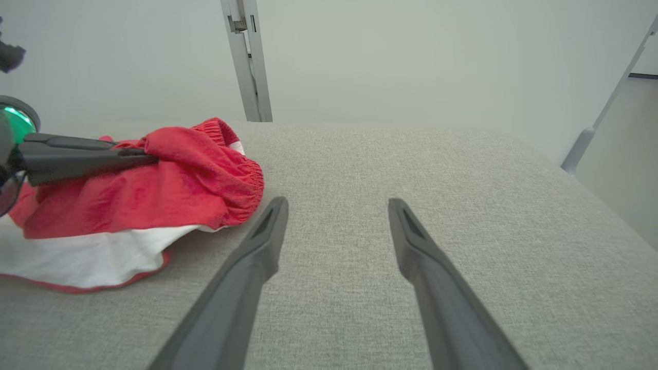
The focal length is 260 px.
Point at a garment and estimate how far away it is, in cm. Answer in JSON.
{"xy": [90, 227], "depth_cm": 16.7}
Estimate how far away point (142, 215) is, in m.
0.17
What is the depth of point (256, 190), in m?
0.21
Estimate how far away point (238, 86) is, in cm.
67.5
